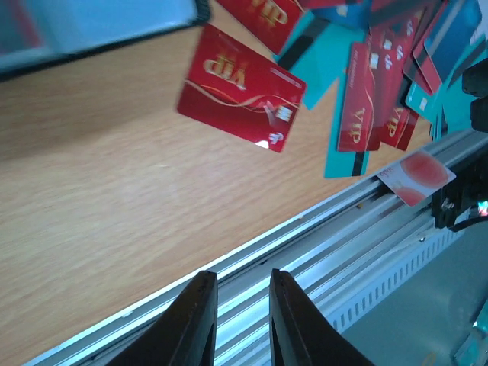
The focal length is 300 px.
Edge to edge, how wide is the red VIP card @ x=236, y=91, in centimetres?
5.3 centimetres

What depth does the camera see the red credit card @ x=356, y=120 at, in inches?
9.8 inches

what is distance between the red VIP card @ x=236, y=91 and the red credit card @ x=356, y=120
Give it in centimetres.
11.6 centimetres

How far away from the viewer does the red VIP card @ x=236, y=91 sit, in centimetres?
18.8 centimetres

